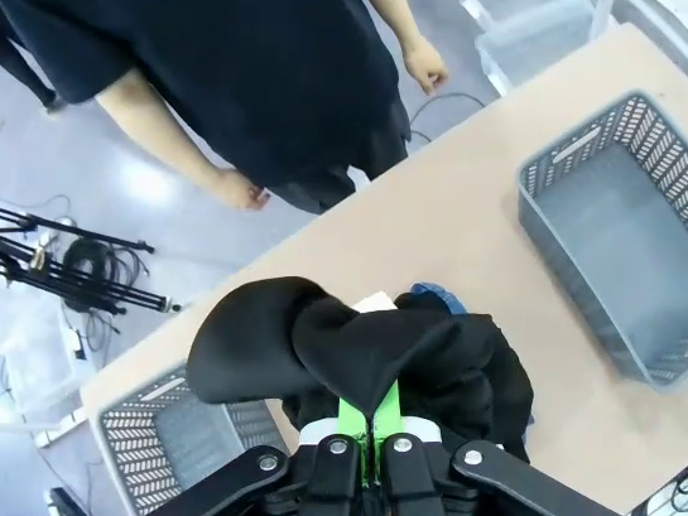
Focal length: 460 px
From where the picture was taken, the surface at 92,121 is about 217.4 cm away.
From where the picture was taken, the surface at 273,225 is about 168.7 cm away.
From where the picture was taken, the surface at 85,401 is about 72.8 cm away.
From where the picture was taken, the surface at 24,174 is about 228.3 cm away.
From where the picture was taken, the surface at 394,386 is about 12.9 cm away.
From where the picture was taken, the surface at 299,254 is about 66.9 cm away.
